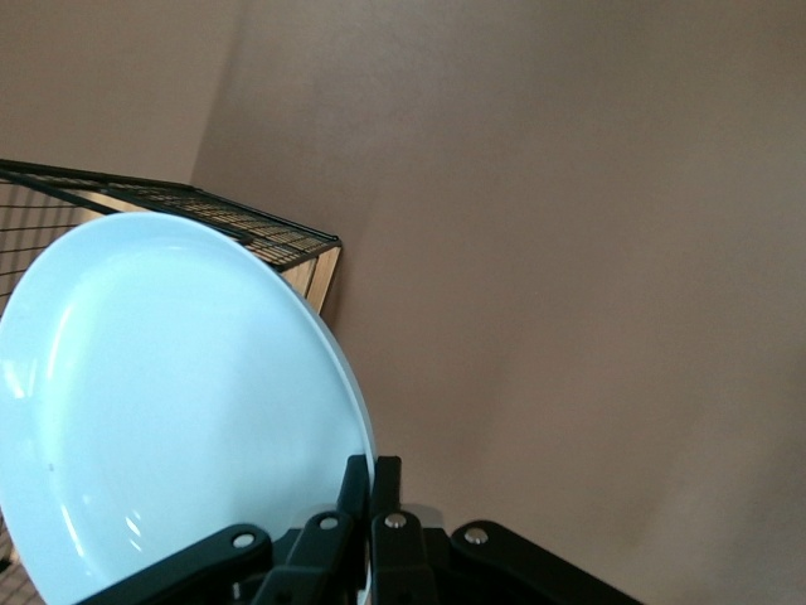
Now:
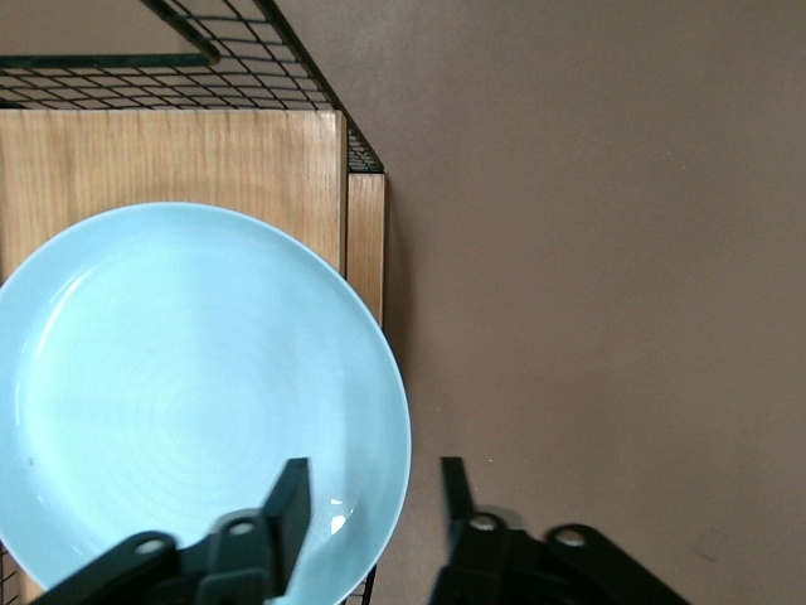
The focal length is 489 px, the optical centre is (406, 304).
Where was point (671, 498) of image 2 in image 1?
[468, 511]
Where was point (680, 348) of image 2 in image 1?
[503, 419]
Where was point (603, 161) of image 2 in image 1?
[492, 284]
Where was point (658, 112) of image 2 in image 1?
[537, 264]
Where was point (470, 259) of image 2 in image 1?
[383, 320]
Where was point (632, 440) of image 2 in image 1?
[454, 469]
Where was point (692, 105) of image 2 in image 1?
[560, 266]
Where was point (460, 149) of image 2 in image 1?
[399, 244]
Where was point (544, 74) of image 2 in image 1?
[472, 213]
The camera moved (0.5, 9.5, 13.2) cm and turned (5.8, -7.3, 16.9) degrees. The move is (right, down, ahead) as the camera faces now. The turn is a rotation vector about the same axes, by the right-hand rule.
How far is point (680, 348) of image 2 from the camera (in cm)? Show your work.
Match in image 1: (503, 419)
Lens distortion: small
Without the rotation = (503, 419) rotated by (-5.8, 7.3, -16.9) degrees = (612, 432)
Disparity in y = 432 − 348 = 84 px
Pixels from centre = 432 − 304 = 128 px
Depth = (focal length × move down − pixels from centre × move ahead) / disparity = (489 × 9.5 − 128 × 13.2) / 84 = (4645.5 − 1689.6) / 84 = 2955.9 / 84 = 35.2 cm
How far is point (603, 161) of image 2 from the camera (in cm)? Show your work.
Match in image 1: (492, 284)
Lens distortion: small
Without the rotation = (492, 284) rotated by (-5.8, 7.3, -16.9) degrees = (554, 299)
Disparity in y = 299 − 161 = 138 px
Pixels from centre = 299 − 304 = -5 px
Depth = (focal length × move down − pixels from centre × move ahead) / disparity = (489 × 9.5 − (-5) × 13.2) / 138 = (4645.5 − (-66)) / 138 = 4711.5 / 138 = 34.1 cm
